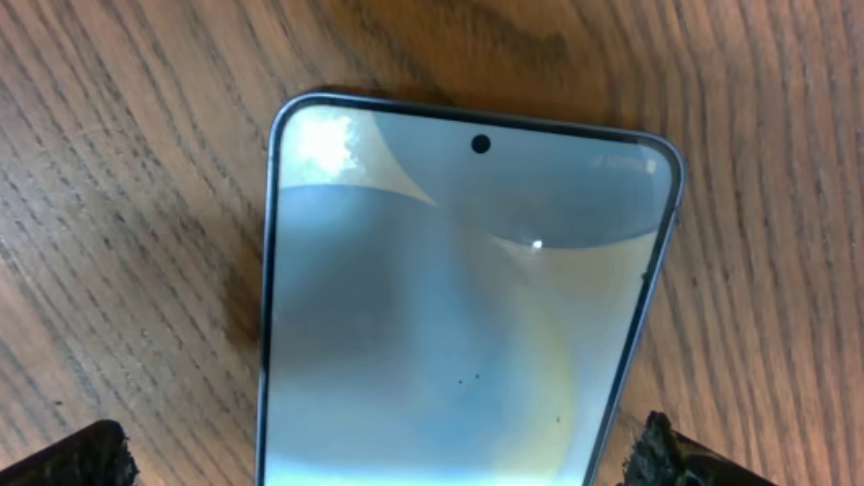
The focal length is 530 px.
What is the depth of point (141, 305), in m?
0.117
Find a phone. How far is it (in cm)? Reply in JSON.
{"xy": [470, 225], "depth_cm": 10.5}
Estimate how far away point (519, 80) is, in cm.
10.1
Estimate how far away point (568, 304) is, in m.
0.111
